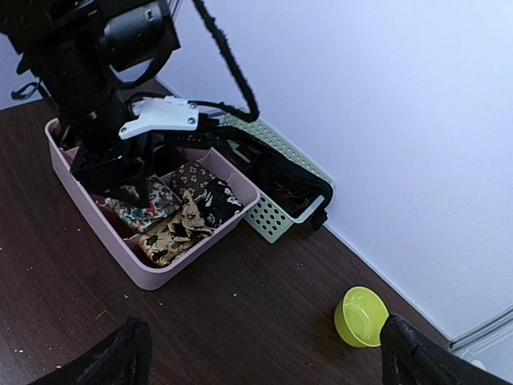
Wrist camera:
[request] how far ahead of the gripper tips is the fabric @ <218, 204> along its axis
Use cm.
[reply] 29.1cm
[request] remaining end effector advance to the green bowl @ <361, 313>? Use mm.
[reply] 253mm
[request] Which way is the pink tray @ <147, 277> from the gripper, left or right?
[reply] left
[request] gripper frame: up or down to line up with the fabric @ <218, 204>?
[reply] down
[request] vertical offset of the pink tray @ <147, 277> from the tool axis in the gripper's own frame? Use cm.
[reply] 12.2cm down
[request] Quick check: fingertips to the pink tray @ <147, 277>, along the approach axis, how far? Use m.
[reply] 0.162m
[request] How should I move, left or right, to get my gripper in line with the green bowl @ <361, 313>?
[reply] right
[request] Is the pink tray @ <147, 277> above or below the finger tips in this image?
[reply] above
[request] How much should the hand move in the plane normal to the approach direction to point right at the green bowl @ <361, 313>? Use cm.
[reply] 18.2cm right, then 29.5cm down
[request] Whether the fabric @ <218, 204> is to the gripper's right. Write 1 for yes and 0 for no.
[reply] 0
